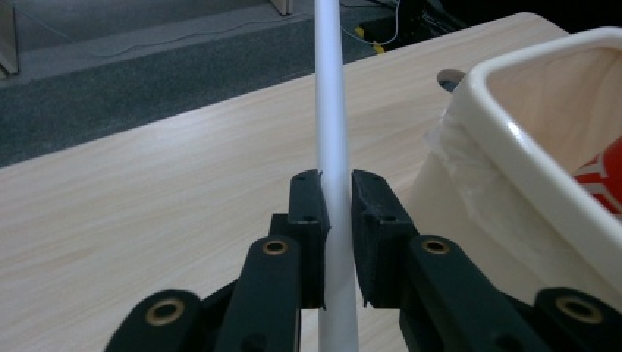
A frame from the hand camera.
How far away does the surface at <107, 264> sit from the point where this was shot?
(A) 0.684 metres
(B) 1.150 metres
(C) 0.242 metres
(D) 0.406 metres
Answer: (C)
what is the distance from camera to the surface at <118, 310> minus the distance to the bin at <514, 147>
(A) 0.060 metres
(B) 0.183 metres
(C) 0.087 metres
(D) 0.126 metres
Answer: (C)
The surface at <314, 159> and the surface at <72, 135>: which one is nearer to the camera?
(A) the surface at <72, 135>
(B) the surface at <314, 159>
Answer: (B)
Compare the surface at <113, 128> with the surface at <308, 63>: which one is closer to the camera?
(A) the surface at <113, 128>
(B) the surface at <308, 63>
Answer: (A)
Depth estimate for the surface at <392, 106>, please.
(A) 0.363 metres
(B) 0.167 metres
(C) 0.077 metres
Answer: (A)
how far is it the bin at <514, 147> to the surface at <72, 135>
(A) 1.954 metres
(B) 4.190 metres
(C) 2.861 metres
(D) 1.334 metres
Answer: (D)
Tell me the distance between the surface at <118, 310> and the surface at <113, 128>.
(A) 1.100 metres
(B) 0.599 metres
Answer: (A)
